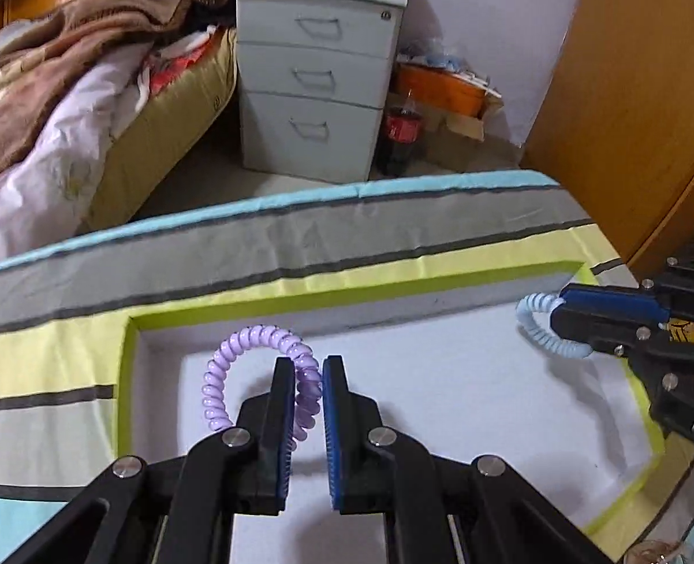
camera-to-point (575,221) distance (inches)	11.5
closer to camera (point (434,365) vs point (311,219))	point (434,365)
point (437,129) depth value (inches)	40.7
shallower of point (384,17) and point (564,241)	point (564,241)
